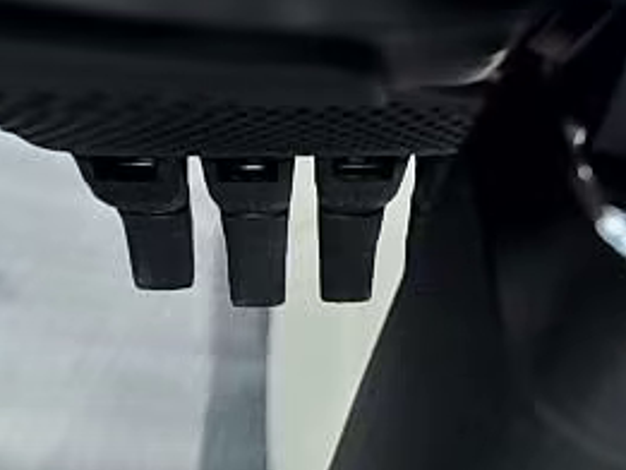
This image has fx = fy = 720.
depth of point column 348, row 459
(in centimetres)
8.3 cm or so.
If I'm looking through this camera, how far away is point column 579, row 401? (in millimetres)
The camera is 63 mm from point column 579, row 401.
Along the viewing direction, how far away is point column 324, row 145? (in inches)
Maybe 3.7 in.
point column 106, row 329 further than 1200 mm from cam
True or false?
false
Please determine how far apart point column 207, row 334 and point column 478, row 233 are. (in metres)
Just about 0.639 m.
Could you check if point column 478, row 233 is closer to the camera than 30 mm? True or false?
false
